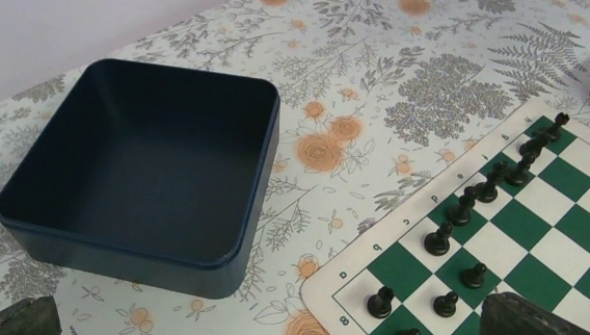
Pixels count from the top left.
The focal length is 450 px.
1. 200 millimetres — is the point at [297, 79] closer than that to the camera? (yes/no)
No
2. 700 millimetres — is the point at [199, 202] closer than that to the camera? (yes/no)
Yes
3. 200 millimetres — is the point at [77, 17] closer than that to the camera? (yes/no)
No
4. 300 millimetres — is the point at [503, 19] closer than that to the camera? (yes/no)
No
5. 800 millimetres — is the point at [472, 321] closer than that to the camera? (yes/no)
Yes
